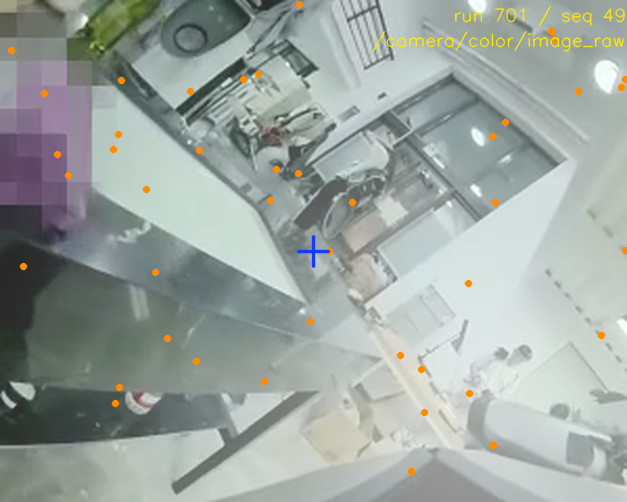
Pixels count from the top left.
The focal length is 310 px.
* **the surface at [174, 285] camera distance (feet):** 0.9
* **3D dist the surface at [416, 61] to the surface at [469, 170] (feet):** 9.3
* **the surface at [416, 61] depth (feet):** 19.9
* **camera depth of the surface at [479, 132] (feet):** 17.2
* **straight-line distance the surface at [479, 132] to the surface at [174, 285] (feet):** 20.6
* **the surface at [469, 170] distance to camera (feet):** 16.7
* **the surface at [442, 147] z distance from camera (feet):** 17.9
